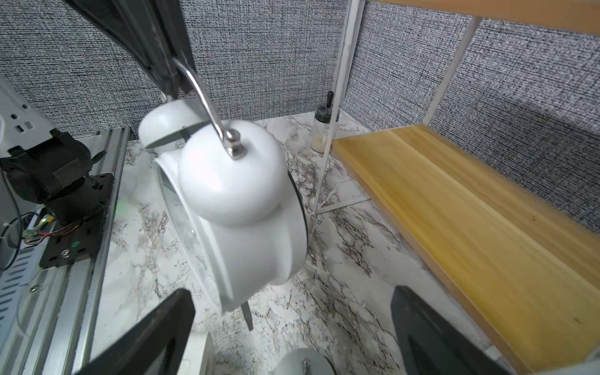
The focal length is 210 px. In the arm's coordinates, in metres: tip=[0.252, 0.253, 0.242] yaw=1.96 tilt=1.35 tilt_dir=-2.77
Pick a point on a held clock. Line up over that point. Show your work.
Held clock: pixel (243, 211)
Spot straight below the gripper: below the picture
Error right in the picture ≈ -0.024 m
Error up in the picture ≈ 0.018 m
Picture right, in the arm's axes = (cos(yaw), sin(yaw)) = (cos(1.96), sin(1.96)) = (-0.379, 0.925)
Picture up, in the arm's axes = (-sin(yaw), cos(yaw)) = (-0.925, -0.379)
Move = error right × picture right + error up × picture up = -0.024 × (-0.379, 0.925) + 0.018 × (-0.925, -0.379) = (-0.008, -0.029) m
Target = tip + move = (0.252, 0.253) + (-0.008, -0.029) = (0.244, 0.224) m
Distance to move = √((-0.008)² + (-0.029)²) = 0.030 m
Lined up to begin with (within 0.02 m)? 0.030 ≥ 0.02, so no
